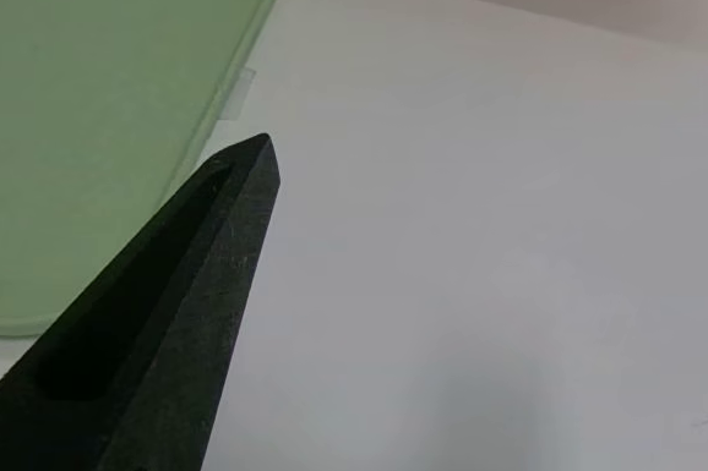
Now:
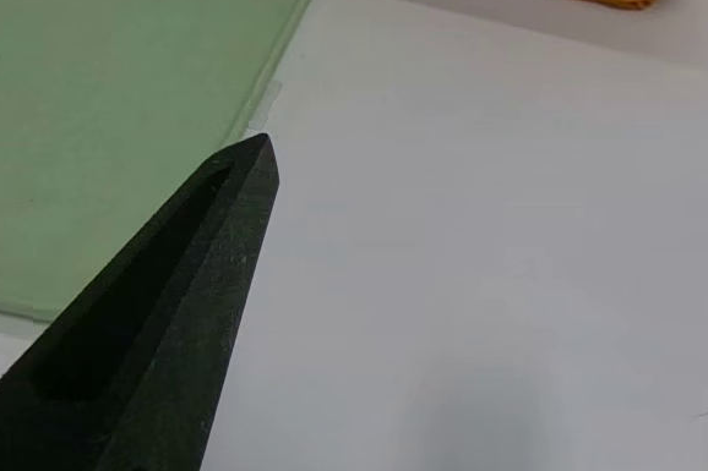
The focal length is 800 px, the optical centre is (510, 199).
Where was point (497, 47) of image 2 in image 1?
[484, 27]
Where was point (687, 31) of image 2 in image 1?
[683, 8]
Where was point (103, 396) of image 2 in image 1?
on the gripper
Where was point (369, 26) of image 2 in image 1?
[348, 6]
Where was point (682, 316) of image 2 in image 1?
[682, 316]
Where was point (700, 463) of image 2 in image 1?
out of view
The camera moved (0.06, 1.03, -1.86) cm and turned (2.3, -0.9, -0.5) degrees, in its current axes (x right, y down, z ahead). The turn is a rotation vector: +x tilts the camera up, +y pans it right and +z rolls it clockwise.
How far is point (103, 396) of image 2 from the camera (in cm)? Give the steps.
In image 1: it moves with the camera, so can't triangulate
Depth by eye ≈ 7.8 cm
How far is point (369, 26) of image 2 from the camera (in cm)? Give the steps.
In image 1: (348, 6)
Lens distortion: small
Corrected for the turn = (348, 6) rotated by (-2.3, 0.9, 0.5) degrees = (364, 39)
Parallax in y = 39 - 26 = 13 px
Pixels from centre = 39 - 199 = -160 px
Depth = (focal length * move down - pixels from centre * move ahead) / parallax = (800 * 1.03 - (-160) * (-1.86)) / 13 = (824 - 297.6) / 13 = 526.4 / 13 = 40.5 cm
